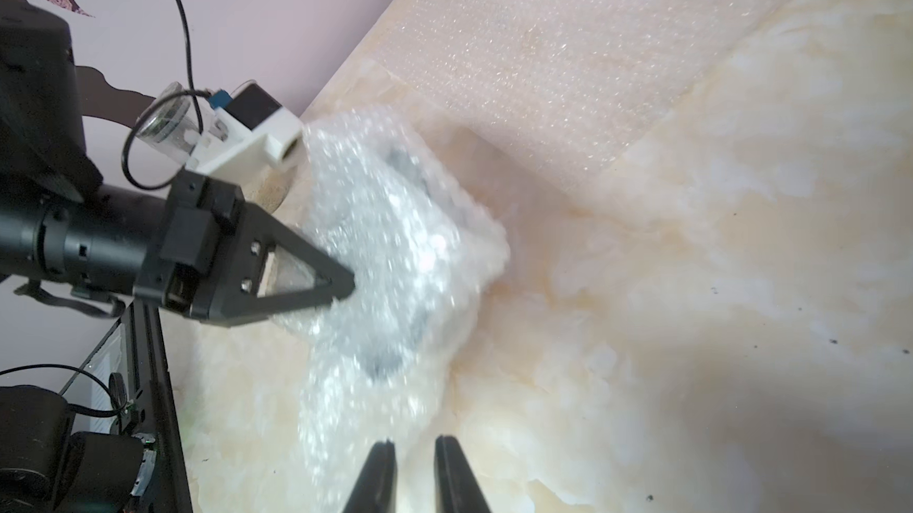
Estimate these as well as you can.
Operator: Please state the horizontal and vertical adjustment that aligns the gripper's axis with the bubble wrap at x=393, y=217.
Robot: Left 1.3 cm, then up 2.7 cm.
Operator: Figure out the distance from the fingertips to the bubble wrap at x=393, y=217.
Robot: 11.2 cm.
